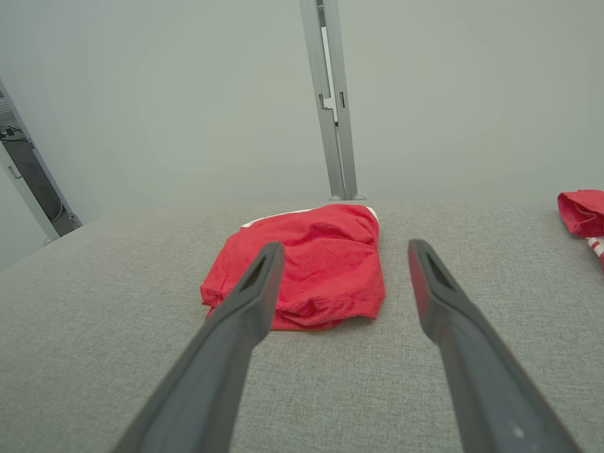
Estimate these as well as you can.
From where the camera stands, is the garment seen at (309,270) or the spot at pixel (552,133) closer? the garment seen at (309,270)
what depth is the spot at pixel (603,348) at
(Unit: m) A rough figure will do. 0.19 m
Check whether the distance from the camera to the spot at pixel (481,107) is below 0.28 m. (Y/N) N
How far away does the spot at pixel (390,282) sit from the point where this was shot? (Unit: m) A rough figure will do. 0.29 m
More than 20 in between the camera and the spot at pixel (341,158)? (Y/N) Y
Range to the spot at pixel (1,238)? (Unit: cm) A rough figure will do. 88 cm
